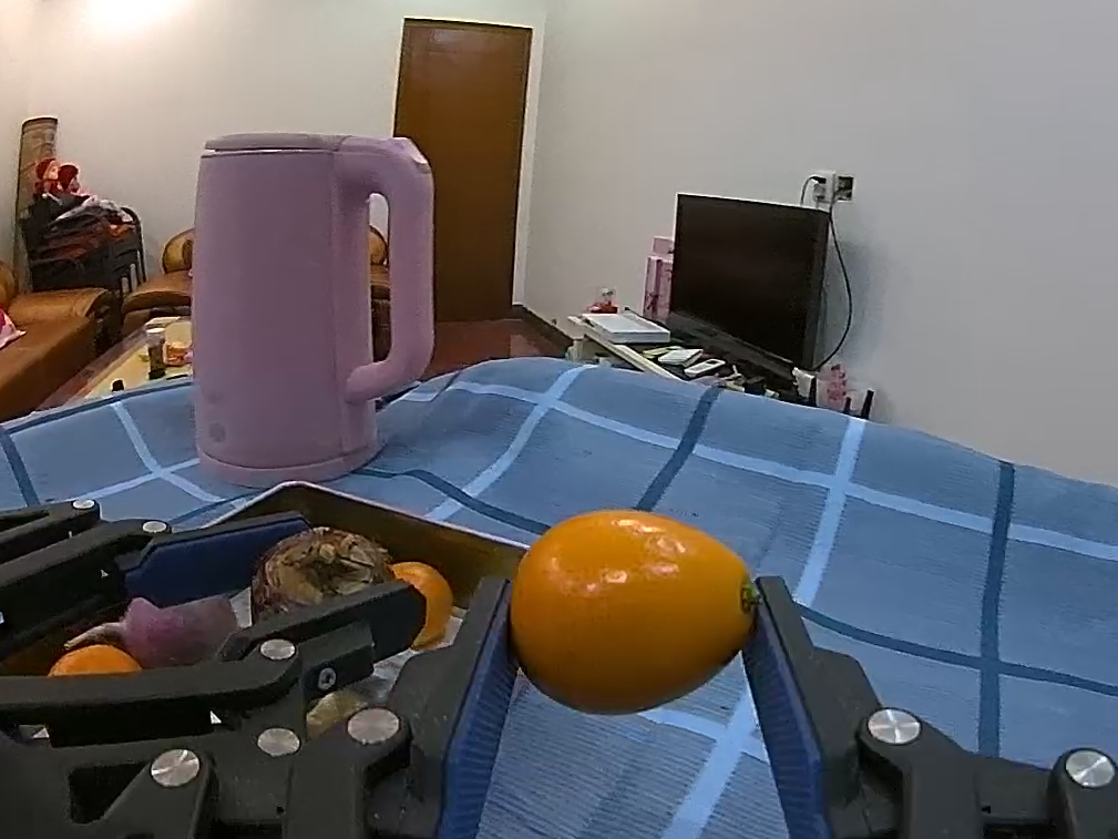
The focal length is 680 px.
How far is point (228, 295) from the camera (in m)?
0.377
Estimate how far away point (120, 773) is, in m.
0.068
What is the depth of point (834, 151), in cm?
182.5
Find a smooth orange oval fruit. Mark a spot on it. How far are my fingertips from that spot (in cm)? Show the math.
Where the fingertips would meet: pixel (633, 608), depth ≈ 12.9 cm
Smooth orange oval fruit: pixel (627, 609), depth ≈ 10.0 cm
Ahead = object depth - fingertip depth = 10.0 - 12.9 = -2.9 cm
Right of the fingertips ≈ -0.1 cm
Down from the fingertips ≈ -0.8 cm
Total distance = √(ahead² + right² + down²) = √((-2.9)² + (-0.1)² + (-0.8)²) = 3.0 cm
